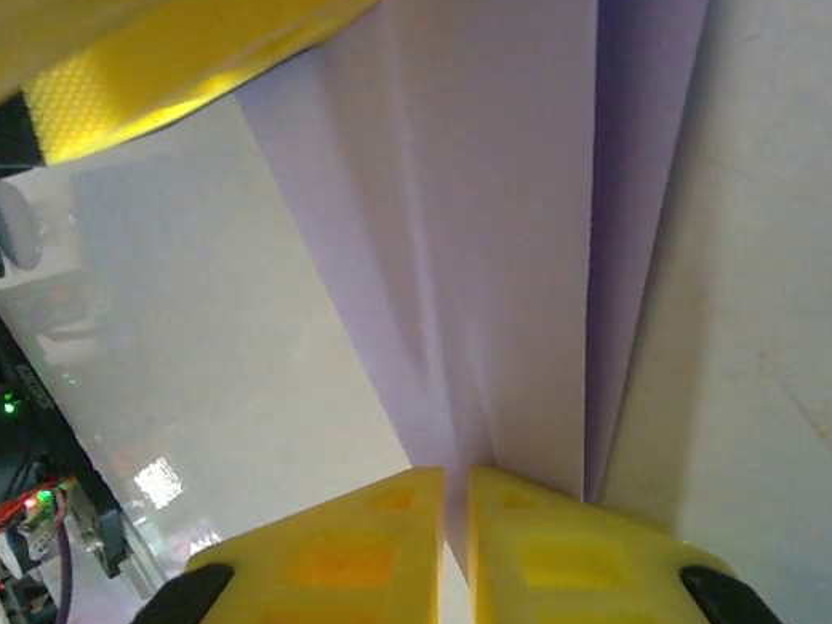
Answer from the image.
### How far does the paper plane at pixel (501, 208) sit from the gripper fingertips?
1.8 inches away.

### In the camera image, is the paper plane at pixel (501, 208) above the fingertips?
Yes.

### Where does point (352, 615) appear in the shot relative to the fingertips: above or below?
Point (352, 615) appears below the fingertips in the shot.

